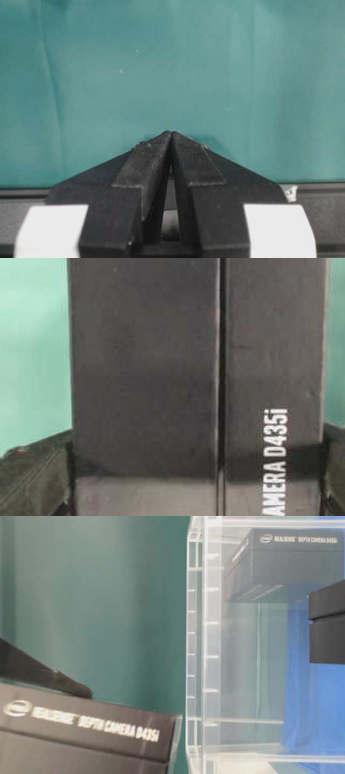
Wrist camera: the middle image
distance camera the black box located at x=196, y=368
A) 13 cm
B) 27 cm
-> A
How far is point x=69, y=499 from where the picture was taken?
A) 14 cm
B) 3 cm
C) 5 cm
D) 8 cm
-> A
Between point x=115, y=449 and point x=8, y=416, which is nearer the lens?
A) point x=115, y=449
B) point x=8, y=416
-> A
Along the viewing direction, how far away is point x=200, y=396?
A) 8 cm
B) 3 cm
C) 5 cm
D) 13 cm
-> D
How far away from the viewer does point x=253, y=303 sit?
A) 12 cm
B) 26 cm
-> A
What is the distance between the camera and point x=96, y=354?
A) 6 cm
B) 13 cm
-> B
